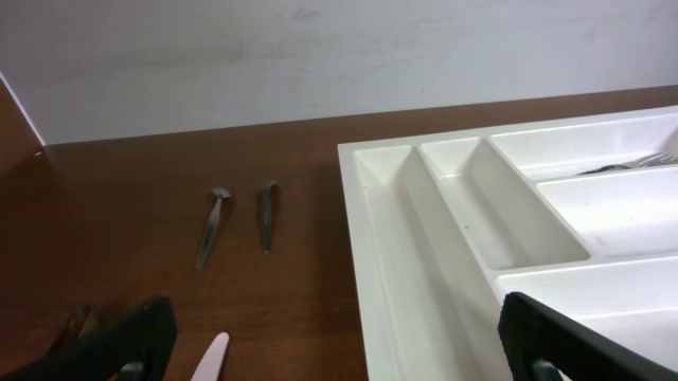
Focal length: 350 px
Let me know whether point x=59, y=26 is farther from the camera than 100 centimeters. no
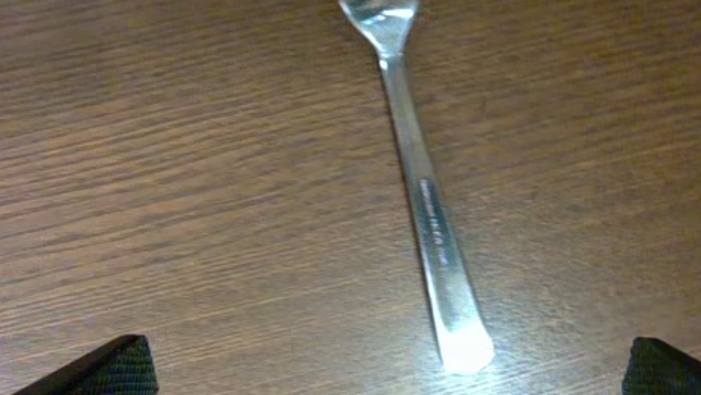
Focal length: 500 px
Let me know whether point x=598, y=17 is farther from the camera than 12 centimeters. yes
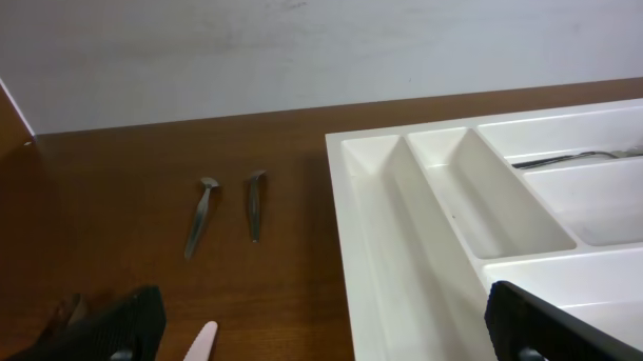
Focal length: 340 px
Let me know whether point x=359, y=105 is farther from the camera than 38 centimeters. yes
